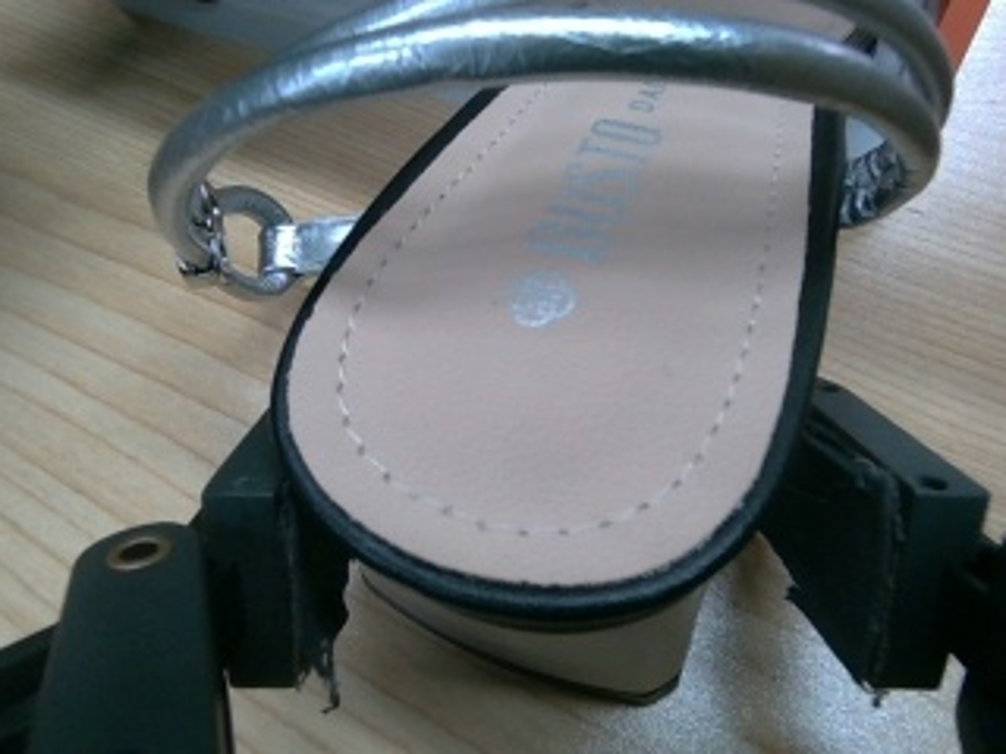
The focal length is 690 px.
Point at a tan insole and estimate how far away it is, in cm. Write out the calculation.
Location: (542, 356)
Edges: (324, 294), (787, 360)
Apparent size = √((787 − 324)² + (360 − 294)²) = 468 px
Physical size ≈ 5.0 cm
Distance from the camera = focal length × physical size ÷ apparent size = 690 × 5.0 ÷ 468 = 7.4 cm
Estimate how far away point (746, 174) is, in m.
0.08
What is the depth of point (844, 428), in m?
0.07
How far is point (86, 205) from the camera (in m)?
0.16
